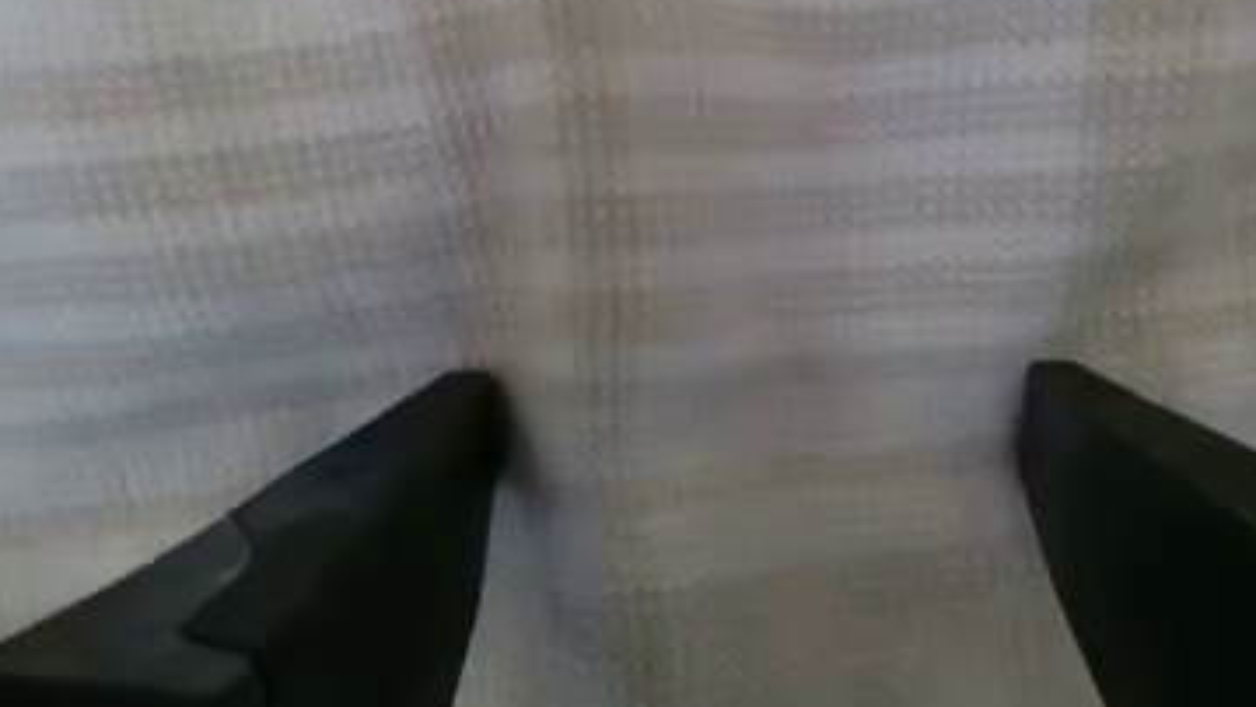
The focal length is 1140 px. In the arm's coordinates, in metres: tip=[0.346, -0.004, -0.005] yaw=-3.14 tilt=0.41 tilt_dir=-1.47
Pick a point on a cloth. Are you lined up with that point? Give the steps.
Cloth: pixel (739, 19)
Spot straight below the gripper: (764, 436)
Error right in the image ~ -0.002 m
Error up in the image ~ 0.040 m
Image right, in the arm's axes = (cos(yaw), sin(yaw)) = (cos(-3.14), sin(-3.14)) = (-1.000, -0.002)
Image up, in the arm's axes = (-sin(yaw), cos(yaw)) = (0.002, -1.000)
Move = error right * image right + error up * image up = -0.002 * (-1.000, -0.002) + 0.040 * (0.002, -1.000) = (0.002, -0.040) m
Goal = tip + move = (0.346, -0.004) + (0.002, -0.040) = (0.348, -0.044) m
Length of the move = sqrt(0.002**2 + (-0.040)**2) = 0.040 m
Lined up (within 0.02 m)? 0.040 >= 0.02, so no
